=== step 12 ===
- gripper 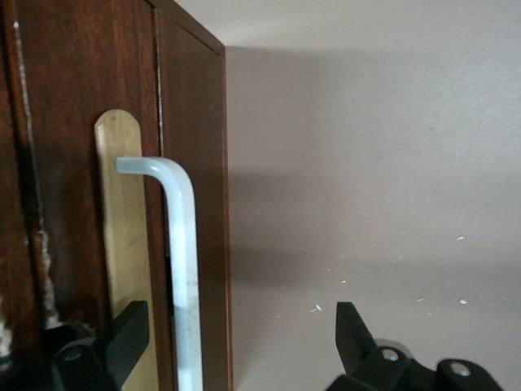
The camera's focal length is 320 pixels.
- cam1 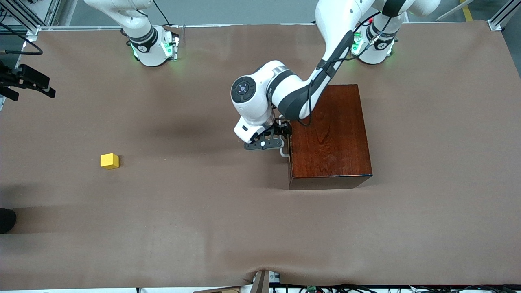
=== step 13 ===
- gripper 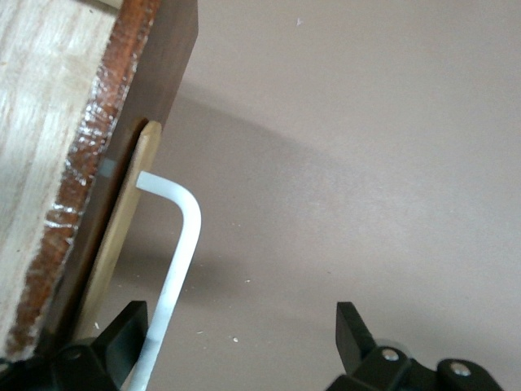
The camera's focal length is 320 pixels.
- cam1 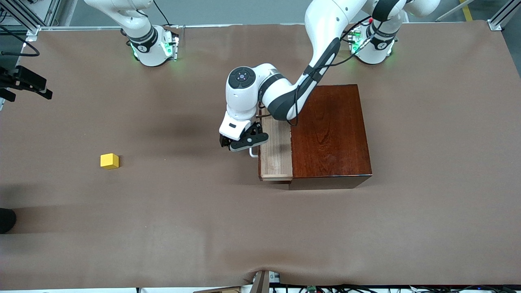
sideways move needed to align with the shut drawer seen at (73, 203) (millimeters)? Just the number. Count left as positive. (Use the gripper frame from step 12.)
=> +63
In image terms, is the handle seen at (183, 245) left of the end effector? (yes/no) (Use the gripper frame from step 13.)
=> yes
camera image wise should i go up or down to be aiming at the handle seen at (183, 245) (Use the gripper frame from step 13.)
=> up
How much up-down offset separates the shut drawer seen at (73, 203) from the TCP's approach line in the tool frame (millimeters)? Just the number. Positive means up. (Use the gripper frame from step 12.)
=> +64
